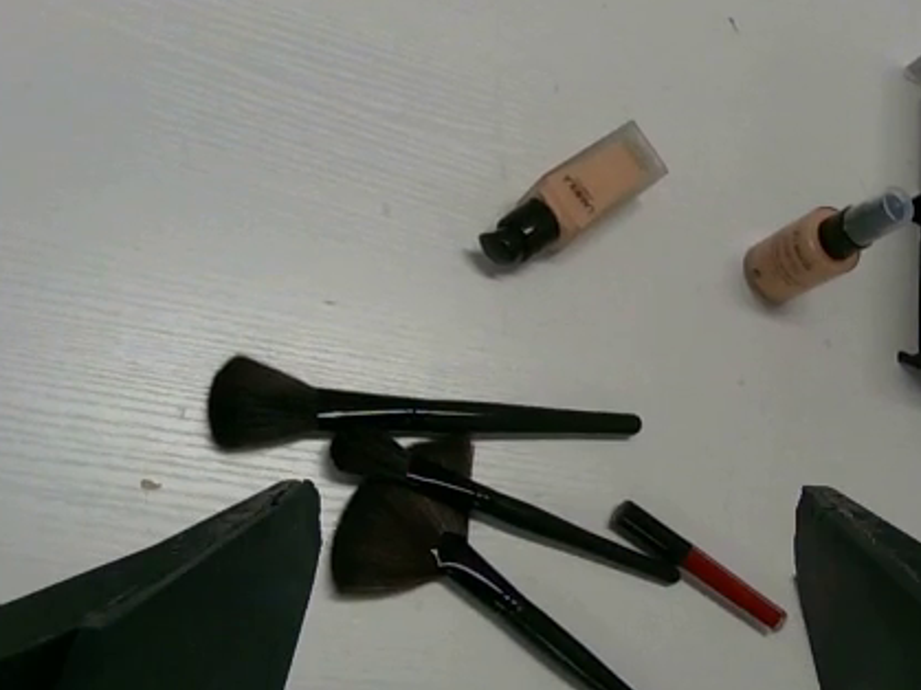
In the photo, the dark cap at [528, 227] is found to the left of the gripper.
Measured left/right from the fingertips, the tan bottle at [623, 165] sits 22 millimetres to the right.
The brush handle at [464, 568] is positioned to the gripper's left.
